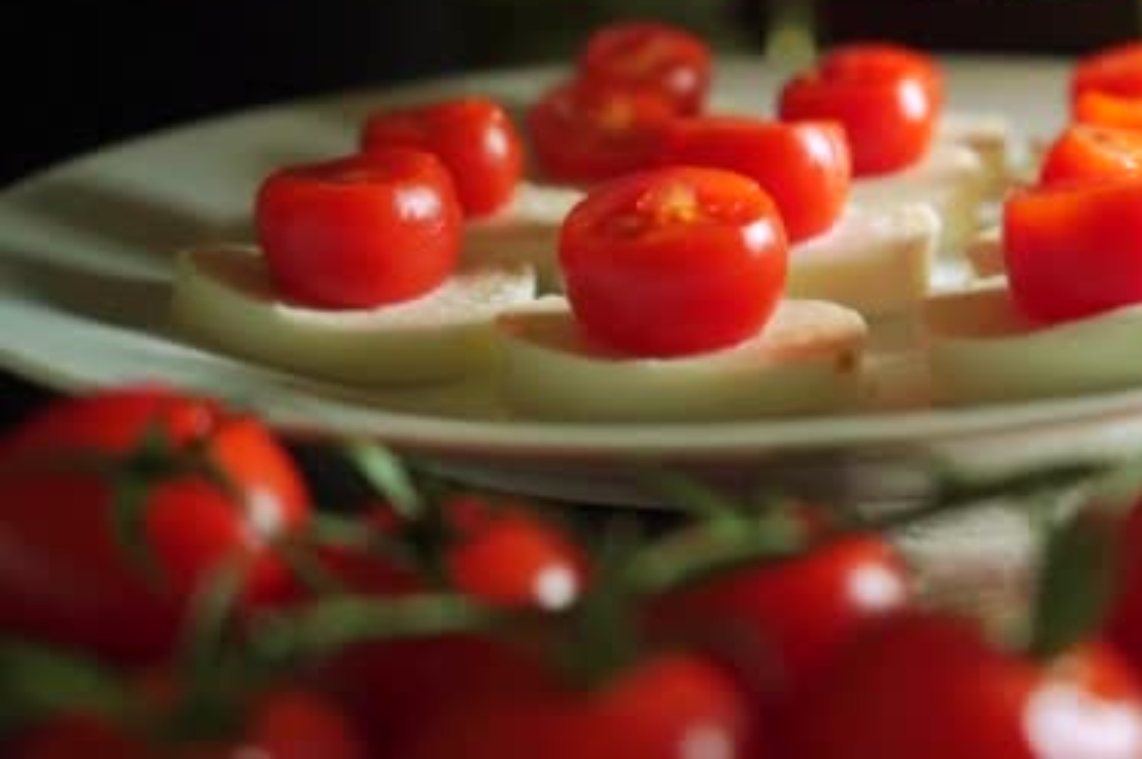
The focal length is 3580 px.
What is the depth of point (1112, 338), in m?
0.463
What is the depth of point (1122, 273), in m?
0.468
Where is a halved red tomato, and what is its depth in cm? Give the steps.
Pixel: (675, 261)
Endpoints: (564, 270), (788, 249)
Size in the image = sqrt((788 - 564)**2 + (270 - 249)**2) = 225 px
Physical size ~ 2.9 cm
Depth = focal length * physical size / size in the image = 3580 * 2.9 / 225 = 46.1 cm
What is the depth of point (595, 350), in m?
0.470
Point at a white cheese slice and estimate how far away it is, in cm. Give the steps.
Pixel: (684, 381)
Endpoints: (500, 371), (858, 365)
Size in the image = sqrt((858 - 500)**2 + (371 - 365)**2) = 358 px
Physical size ~ 4.6 cm
Depth = focal length * physical size / size in the image = 3580 * 4.6 / 358 = 46.0 cm
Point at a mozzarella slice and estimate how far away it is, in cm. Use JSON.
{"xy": [1106, 338], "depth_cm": 46.3}
